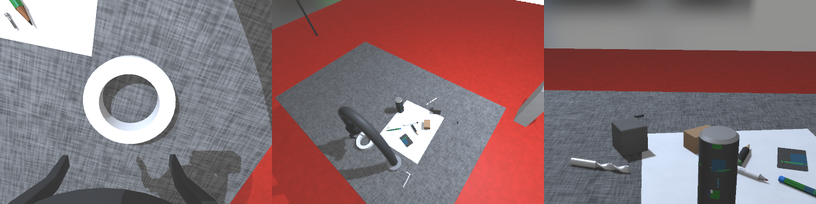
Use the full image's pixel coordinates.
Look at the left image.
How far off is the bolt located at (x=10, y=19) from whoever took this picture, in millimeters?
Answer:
191 millimeters
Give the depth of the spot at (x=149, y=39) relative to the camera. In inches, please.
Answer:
7.9 inches
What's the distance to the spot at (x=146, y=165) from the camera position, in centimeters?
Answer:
26.4 centimeters
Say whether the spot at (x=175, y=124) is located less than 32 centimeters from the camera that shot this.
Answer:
Yep
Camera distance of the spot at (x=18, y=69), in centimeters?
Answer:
21.4 centimeters
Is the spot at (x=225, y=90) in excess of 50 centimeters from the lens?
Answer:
Nope
